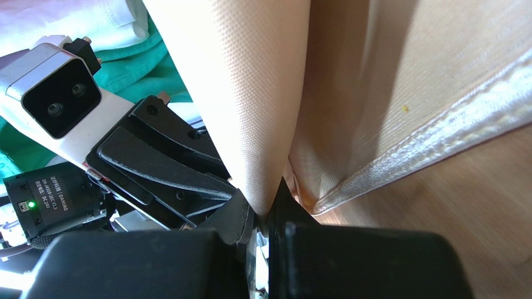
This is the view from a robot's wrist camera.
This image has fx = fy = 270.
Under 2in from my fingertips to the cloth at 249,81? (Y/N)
N

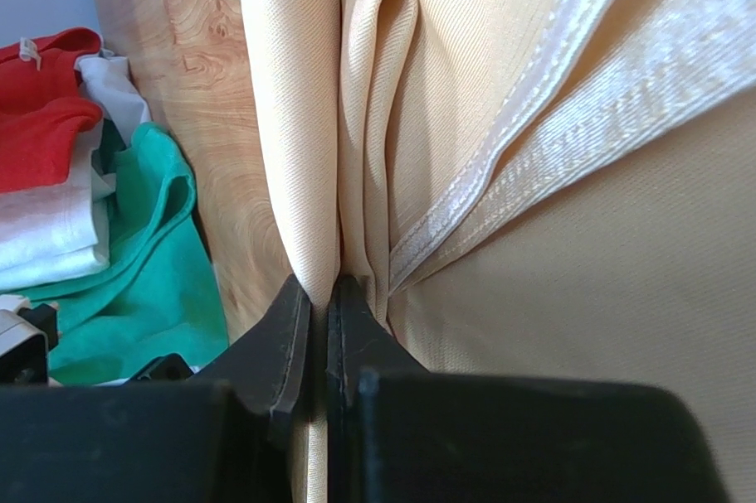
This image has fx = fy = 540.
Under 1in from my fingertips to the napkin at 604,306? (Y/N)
N

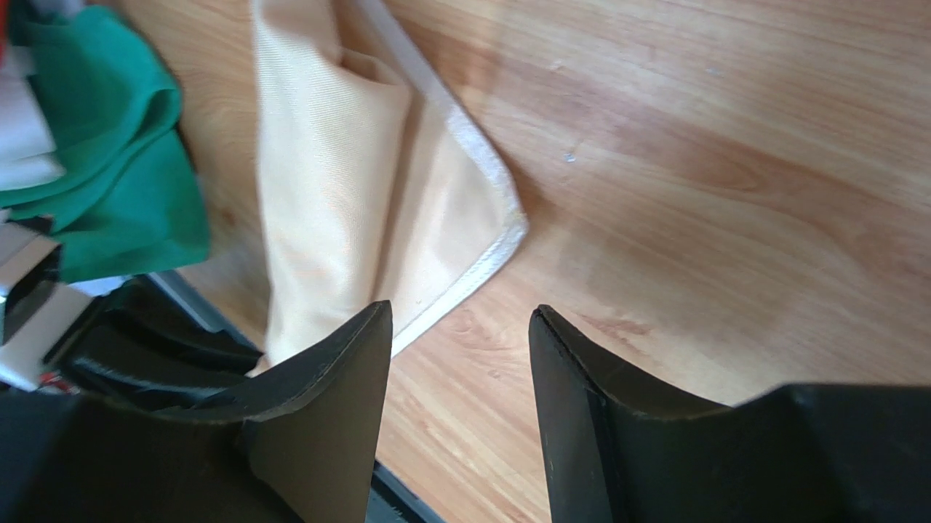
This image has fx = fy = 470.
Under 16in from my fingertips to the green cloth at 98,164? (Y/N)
Y

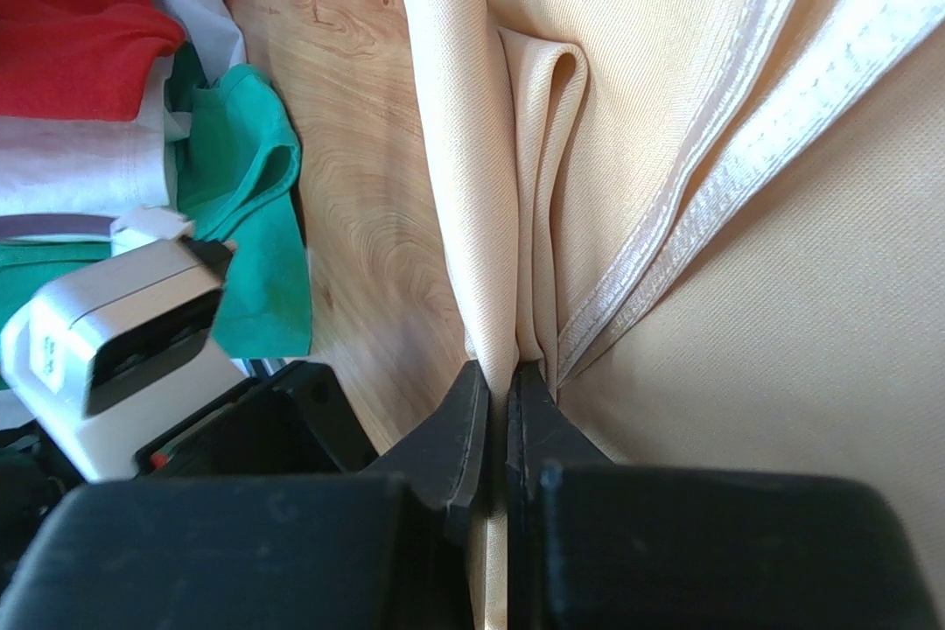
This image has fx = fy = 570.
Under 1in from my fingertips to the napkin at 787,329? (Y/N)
N

